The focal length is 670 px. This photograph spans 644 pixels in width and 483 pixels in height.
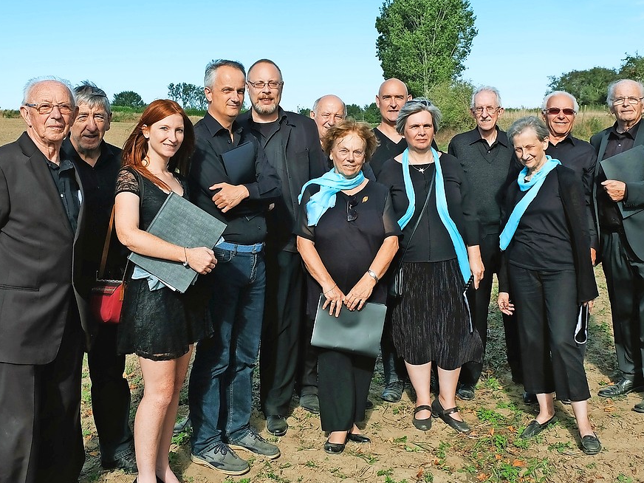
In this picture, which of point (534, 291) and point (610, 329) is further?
point (610, 329)

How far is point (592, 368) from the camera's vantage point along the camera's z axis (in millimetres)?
6147

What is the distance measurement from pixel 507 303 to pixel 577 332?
1.64 ft

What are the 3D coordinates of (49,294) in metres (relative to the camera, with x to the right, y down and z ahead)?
(-1.26, 0.24, 3.03)

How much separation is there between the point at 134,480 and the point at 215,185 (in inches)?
69.7

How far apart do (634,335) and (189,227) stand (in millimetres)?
3898

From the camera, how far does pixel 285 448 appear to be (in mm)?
4455

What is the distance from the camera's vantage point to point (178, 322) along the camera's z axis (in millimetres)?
3252

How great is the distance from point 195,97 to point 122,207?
74.0 m

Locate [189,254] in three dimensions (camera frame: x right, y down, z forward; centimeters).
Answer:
(-63, 6, 316)

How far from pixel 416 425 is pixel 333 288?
51.2 inches

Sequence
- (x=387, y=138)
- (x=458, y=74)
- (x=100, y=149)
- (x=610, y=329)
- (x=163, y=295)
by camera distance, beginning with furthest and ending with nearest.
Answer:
(x=458, y=74) → (x=610, y=329) → (x=387, y=138) → (x=100, y=149) → (x=163, y=295)

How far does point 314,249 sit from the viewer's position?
13.7 ft

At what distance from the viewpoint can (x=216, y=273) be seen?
391cm

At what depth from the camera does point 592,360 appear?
6374mm

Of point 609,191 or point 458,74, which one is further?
point 458,74

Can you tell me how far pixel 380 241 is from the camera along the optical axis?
4202 millimetres

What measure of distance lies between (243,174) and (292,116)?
106 cm

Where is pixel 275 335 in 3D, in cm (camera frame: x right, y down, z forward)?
(-33, 67, 480)

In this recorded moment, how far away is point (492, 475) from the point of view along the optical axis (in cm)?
411

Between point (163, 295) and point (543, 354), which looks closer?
point (163, 295)

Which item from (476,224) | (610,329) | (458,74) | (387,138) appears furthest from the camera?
(458,74)

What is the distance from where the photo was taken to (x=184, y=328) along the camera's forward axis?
328 cm
